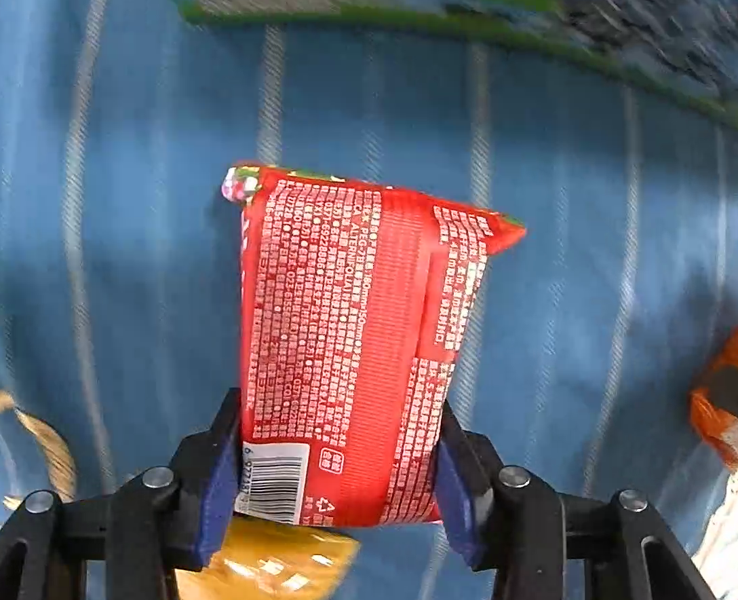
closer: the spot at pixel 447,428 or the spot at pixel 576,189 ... The spot at pixel 447,428.
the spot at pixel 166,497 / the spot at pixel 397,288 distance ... 68 millimeters.
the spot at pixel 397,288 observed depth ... 98 millimeters.
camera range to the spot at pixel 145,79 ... 132 millimeters.
